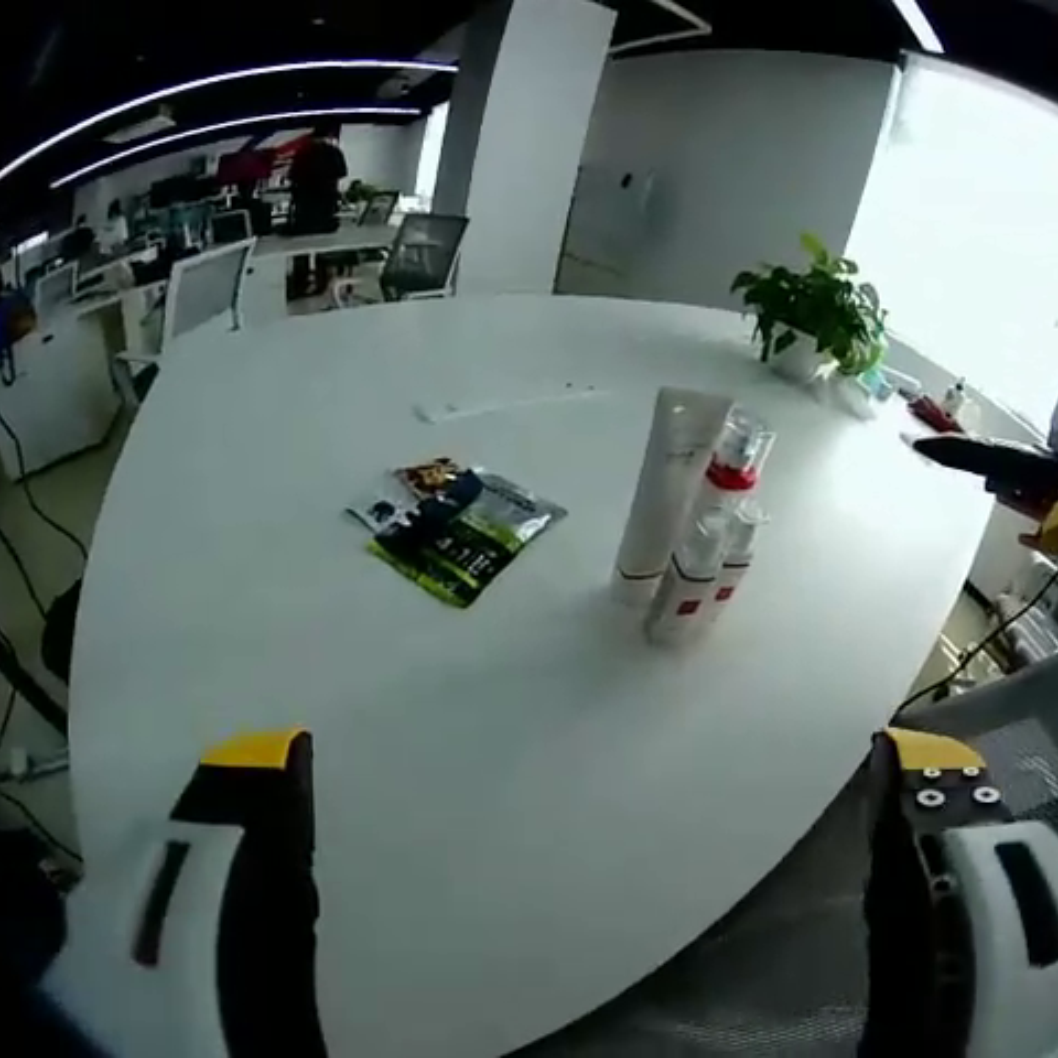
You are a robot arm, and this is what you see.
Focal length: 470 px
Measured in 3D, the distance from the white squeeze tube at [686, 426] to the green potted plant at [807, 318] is 866 millimetres.
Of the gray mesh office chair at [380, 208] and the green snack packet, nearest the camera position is the green snack packet.
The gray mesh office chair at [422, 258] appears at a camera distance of 1831 millimetres.
